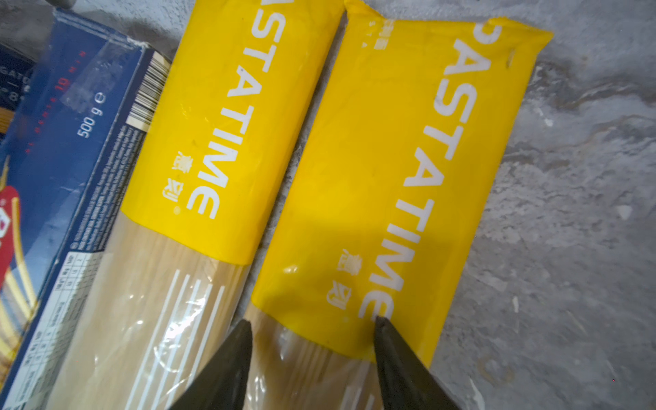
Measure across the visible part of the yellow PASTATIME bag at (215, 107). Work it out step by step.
True size ≈ 7.2 cm
Edge pixels: (165, 89), (296, 136)
Size in pixels = √((296 - 165)² + (136 - 89)²) = 139 px
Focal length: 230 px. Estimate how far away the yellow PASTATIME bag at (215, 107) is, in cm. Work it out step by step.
Distance from the camera = focal length · true size / size in pixels = 230 · 7.2 / 139 = 11.9 cm
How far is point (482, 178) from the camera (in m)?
0.092
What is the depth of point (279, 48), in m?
0.110
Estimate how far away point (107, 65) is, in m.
0.117
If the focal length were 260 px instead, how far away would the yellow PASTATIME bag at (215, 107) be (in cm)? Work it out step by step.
Distance from the camera = focal length · true size / size in pixels = 260 · 7.2 / 139 = 13.5 cm
